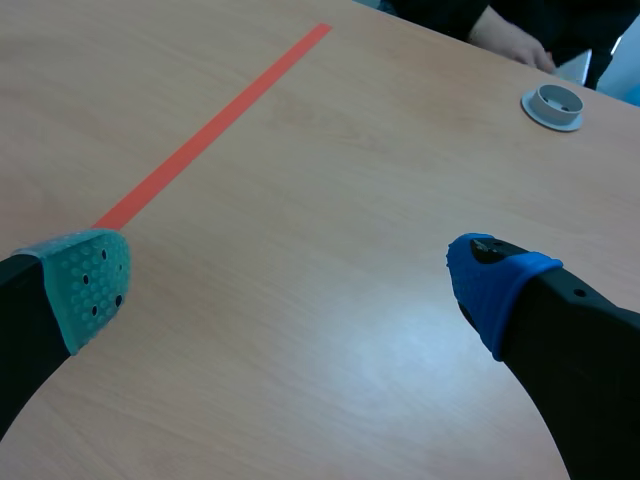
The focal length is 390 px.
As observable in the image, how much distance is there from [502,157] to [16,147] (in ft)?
1.586

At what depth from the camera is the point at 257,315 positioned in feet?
0.955

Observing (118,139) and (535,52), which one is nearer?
(118,139)

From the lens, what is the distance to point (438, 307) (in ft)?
1.039

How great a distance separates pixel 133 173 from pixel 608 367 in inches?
14.49

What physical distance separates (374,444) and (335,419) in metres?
0.029

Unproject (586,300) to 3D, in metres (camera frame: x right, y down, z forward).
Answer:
(0.048, 0.011, 0.071)

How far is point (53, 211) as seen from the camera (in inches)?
12.43

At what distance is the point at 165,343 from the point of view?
0.888ft

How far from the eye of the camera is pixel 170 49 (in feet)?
1.506

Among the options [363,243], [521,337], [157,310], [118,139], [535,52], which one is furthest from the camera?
[535,52]

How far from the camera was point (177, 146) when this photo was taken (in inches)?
14.74

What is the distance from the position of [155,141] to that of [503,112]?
0.406 metres

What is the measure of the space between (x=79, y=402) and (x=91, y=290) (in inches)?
7.93

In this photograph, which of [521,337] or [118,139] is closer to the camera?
[521,337]

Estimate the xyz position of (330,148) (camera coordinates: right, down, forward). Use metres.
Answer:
(0.004, -0.092, 0.402)

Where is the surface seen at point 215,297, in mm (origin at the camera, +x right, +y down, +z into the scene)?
(-83, 45, 294)

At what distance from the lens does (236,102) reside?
42.3 centimetres

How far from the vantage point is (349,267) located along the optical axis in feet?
1.069

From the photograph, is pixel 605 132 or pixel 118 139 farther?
pixel 605 132

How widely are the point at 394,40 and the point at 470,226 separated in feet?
1.053

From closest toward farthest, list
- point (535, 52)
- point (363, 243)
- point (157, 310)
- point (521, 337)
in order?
point (521, 337) < point (157, 310) < point (363, 243) < point (535, 52)

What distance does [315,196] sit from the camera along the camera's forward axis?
0.363 meters
